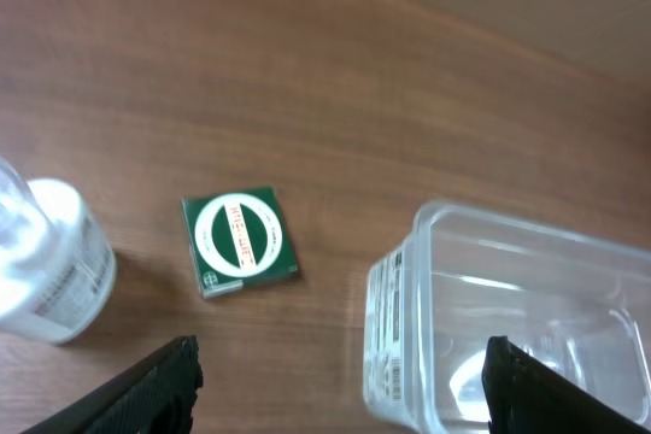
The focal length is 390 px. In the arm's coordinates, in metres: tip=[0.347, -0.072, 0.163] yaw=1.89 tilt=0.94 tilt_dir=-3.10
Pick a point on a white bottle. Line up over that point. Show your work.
White bottle: pixel (36, 259)
Going straight down, the gripper lands at: (244, 381)
Error right in the picture ~ -0.094 m
Error up in the picture ~ 0.036 m
Picture right, in the arm's axes = (cos(yaw), sin(yaw)) = (cos(1.89), sin(1.89)) = (-0.314, 0.949)
Picture up, in the arm's axes = (-sin(yaw), cos(yaw)) = (-0.949, -0.314)
Move = error right * picture right + error up * picture up = -0.094 * (-0.314, 0.949) + 0.036 * (-0.949, -0.314) = (-0.005, -0.101) m
New position = tip + move = (0.347, -0.072) + (-0.005, -0.101) = (0.342, -0.173) m
Length of the move = sqrt((-0.005)**2 + (-0.101)**2) = 0.101 m
Already lined up (within 0.02 m)? 0.101 >= 0.02, so no
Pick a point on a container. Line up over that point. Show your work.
Container: pixel (606, 309)
Going straight down, the gripper lands at: (244, 381)
Error right in the picture ~ 0.345 m
Error up in the picture ~ 0.070 m
Picture right, in the arm's axes = (cos(yaw), sin(yaw)) = (cos(1.89), sin(1.89)) = (-0.314, 0.949)
Picture up, in the arm's axes = (-sin(yaw), cos(yaw)) = (-0.949, -0.314)
Move = error right * picture right + error up * picture up = 0.345 * (-0.314, 0.949) + 0.070 * (-0.949, -0.314) = (-0.175, 0.305) m
New position = tip + move = (0.347, -0.072) + (-0.175, 0.305) = (0.172, 0.233) m
Length of the move = sqrt((-0.175)**2 + 0.305**2) = 0.352 m
Already lined up (within 0.02 m)? 0.352 >= 0.02, so no
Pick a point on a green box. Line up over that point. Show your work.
Green box: pixel (242, 257)
Going straight down, the gripper lands at: (244, 381)
Error right in the picture ~ -0.012 m
Error up in the picture ~ 0.072 m
Picture right, in the arm's axes = (cos(yaw), sin(yaw)) = (cos(1.89), sin(1.89)) = (-0.314, 0.949)
Picture up, in the arm's axes = (-sin(yaw), cos(yaw)) = (-0.949, -0.314)
Move = error right * picture right + error up * picture up = -0.012 * (-0.314, 0.949) + 0.072 * (-0.949, -0.314) = (-0.065, -0.034) m
New position = tip + move = (0.347, -0.072) + (-0.065, -0.034) = (0.282, -0.106) m
Length of the move = sqrt((-0.065)**2 + (-0.034)**2) = 0.073 m
Already lined up (within 0.02 m)? 0.073 >= 0.02, so no
